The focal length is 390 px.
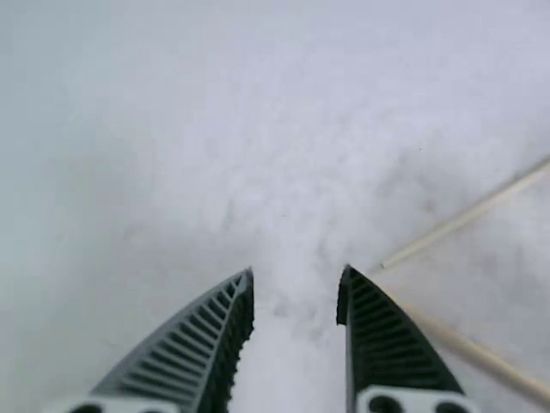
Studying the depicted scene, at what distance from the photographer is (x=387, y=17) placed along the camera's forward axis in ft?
0.664

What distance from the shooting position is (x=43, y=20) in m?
0.213

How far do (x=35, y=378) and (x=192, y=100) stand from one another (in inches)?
5.47

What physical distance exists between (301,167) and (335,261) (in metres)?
0.046

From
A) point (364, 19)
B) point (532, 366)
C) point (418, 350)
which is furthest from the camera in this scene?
point (364, 19)

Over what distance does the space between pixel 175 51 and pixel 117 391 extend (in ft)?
0.558

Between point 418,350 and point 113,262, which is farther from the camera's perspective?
point 113,262

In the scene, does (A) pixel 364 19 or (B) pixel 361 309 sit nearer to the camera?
(B) pixel 361 309

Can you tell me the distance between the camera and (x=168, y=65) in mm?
200

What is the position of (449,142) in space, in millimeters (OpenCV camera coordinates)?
(85, -27, 181)

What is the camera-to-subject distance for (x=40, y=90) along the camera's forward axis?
7.84 inches

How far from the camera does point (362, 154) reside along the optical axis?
0.181 metres

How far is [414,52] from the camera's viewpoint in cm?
19.5

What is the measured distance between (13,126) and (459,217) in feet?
0.706

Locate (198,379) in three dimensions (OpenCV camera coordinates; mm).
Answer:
(-14, 38, 83)

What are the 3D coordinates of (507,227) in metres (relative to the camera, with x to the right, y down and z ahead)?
(0.104, 0.011, 0.169)

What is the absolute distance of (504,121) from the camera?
183 millimetres

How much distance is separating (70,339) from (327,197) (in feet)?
0.408

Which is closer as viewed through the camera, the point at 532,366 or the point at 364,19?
the point at 532,366

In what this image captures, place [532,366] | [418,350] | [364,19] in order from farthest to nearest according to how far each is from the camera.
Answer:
[364,19] > [532,366] > [418,350]

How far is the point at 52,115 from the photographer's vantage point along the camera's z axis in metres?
0.195

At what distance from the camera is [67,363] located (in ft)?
0.523
